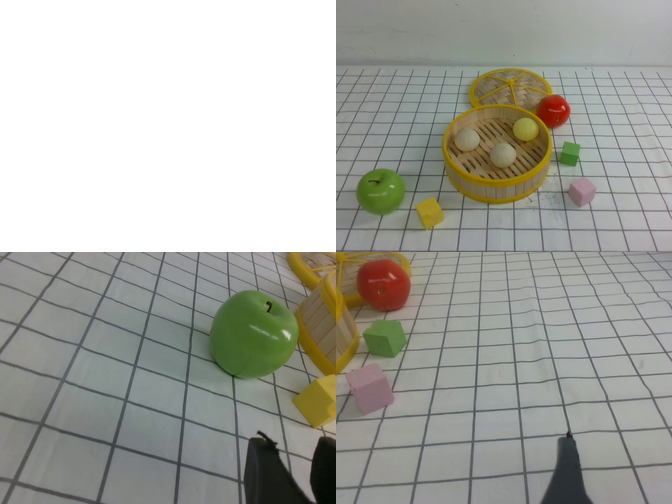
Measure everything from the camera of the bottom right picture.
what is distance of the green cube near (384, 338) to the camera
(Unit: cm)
40.8 cm
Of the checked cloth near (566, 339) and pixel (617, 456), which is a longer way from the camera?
the checked cloth near (566, 339)
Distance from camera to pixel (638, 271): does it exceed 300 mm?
yes
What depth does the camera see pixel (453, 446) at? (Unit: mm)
315 mm
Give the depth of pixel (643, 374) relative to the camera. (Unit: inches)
14.8 in
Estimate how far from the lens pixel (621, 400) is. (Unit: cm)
34.8 cm
